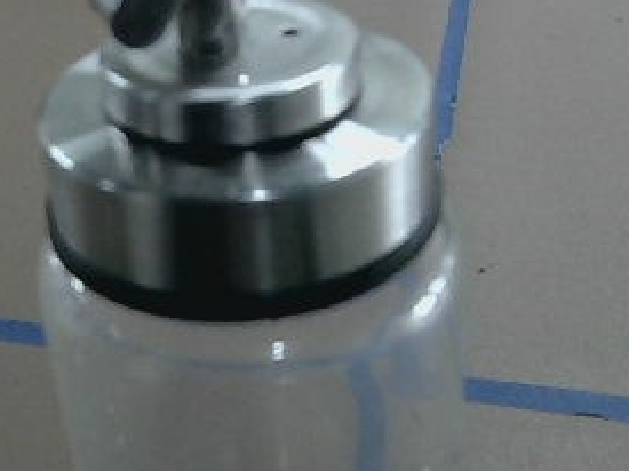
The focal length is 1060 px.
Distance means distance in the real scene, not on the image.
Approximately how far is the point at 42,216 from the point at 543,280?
18.5cm

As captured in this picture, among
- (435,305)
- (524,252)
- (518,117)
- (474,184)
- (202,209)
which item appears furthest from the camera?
(518,117)

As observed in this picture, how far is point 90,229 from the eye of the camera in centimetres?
12.7

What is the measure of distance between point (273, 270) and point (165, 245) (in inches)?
0.51

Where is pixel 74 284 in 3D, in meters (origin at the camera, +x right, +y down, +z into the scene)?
(-0.031, 0.006, 0.134)

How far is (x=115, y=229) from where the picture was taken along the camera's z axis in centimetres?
12.5

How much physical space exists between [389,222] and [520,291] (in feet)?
0.795

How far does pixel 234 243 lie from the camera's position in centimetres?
12.2

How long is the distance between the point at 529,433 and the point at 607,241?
0.329 ft

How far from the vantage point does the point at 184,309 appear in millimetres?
128

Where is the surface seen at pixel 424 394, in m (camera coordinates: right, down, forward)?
(0.015, 0.021, 0.148)

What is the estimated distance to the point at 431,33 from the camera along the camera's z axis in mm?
525

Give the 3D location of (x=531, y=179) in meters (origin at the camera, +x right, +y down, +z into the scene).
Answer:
(0.083, -0.022, 0.418)

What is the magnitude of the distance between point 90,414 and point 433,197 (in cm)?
5.6

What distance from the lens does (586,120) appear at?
45.4 cm

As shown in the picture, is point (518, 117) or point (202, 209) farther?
point (518, 117)

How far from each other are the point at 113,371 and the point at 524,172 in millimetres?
306

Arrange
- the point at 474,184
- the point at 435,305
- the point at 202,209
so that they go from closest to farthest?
the point at 202,209, the point at 435,305, the point at 474,184

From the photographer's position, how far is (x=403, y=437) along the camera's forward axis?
149 millimetres

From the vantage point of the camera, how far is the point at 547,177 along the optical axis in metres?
0.419

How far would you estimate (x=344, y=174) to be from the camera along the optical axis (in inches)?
4.83

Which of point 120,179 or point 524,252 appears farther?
point 524,252

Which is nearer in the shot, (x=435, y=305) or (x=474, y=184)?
(x=435, y=305)
